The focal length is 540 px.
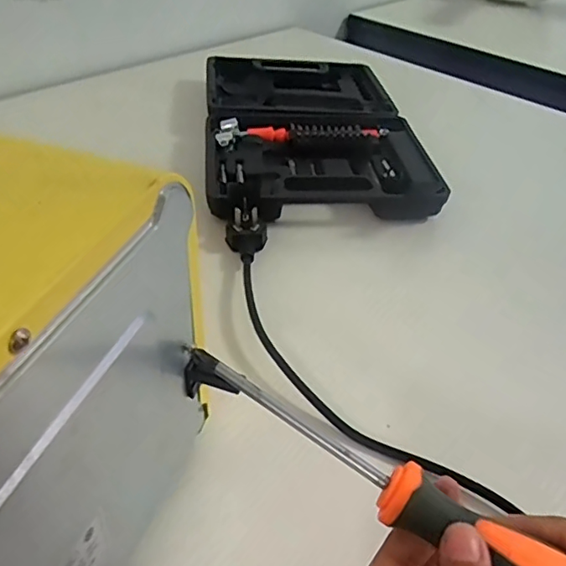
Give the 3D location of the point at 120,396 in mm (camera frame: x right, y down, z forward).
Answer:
(-83, 58, 276)

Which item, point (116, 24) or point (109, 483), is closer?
point (109, 483)

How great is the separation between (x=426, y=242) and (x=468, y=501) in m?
0.269

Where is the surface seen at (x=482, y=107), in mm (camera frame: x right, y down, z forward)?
(294, -258, 800)

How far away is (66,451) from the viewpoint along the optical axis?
0.252 metres

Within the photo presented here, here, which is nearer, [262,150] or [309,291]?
[309,291]

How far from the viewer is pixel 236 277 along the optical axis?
40.8 centimetres

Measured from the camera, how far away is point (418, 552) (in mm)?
205

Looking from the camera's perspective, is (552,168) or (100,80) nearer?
(100,80)

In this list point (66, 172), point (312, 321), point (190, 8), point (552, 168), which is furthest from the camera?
point (190, 8)

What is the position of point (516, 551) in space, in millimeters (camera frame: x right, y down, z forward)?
(81, 93, 188)

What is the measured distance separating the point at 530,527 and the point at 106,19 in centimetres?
117.0

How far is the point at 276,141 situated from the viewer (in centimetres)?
57.5

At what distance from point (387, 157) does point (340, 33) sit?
670 millimetres

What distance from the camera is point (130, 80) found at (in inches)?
28.37

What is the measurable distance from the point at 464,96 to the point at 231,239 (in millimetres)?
544

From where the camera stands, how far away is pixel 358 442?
30.5 centimetres

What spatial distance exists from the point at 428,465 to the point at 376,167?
0.329m

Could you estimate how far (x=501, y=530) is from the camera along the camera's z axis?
0.193 m

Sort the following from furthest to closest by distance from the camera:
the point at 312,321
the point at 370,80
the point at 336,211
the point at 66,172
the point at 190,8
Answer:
the point at 190,8 > the point at 370,80 > the point at 336,211 > the point at 312,321 > the point at 66,172

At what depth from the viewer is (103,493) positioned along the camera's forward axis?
10.00 inches

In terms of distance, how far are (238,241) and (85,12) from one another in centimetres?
89.8

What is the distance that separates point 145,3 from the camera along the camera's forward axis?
1.063 meters
